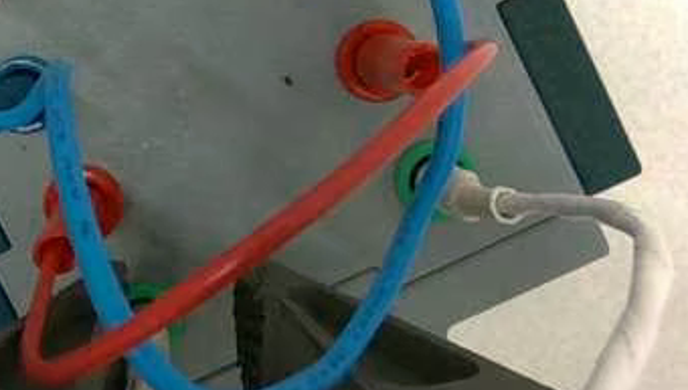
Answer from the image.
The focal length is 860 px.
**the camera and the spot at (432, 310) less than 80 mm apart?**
No

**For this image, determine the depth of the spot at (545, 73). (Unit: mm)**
It's about 158 mm away.

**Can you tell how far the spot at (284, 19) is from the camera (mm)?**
Depth: 149 mm.

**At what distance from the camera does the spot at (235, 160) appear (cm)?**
I'd say 15.3 cm.

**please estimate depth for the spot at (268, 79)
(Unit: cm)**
I'd estimate 15.1 cm.

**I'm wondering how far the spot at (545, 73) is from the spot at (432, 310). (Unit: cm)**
It's about 4.6 cm.

